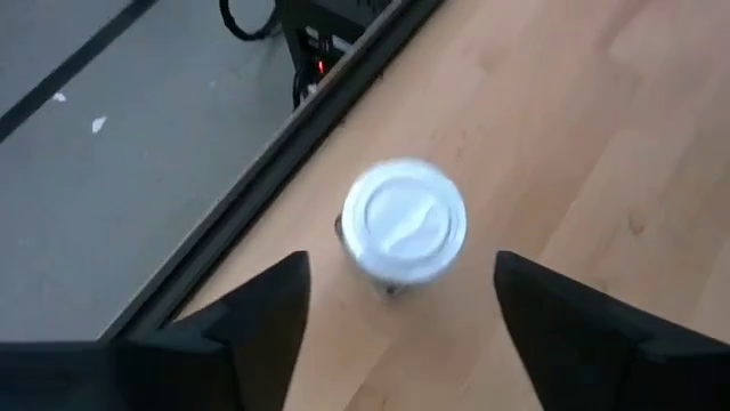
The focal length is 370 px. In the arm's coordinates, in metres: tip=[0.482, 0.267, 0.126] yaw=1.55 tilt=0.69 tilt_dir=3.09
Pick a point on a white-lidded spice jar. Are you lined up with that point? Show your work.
White-lidded spice jar: pixel (404, 220)
Where the gripper would land if lowered vertically: (397, 280)
Error right in the image ~ 0.003 m
Error up in the image ~ 0.021 m
Image right, in the arm's axes = (cos(yaw), sin(yaw)) = (cos(1.55), sin(1.55)) = (0.021, 1.000)
Image up, in the arm's axes = (-sin(yaw), cos(yaw)) = (-1.000, 0.021)
Move = error right * image right + error up * image up = 0.003 * (0.021, 1.000) + 0.021 * (-1.000, 0.021) = (-0.021, 0.003) m
New position = tip + move = (0.482, 0.267) + (-0.021, 0.003) = (0.461, 0.270) m
Length of the move = sqrt((-0.021)**2 + 0.003**2) = 0.021 m
Lined up (within 0.02 m)? 0.021 >= 0.02, so no
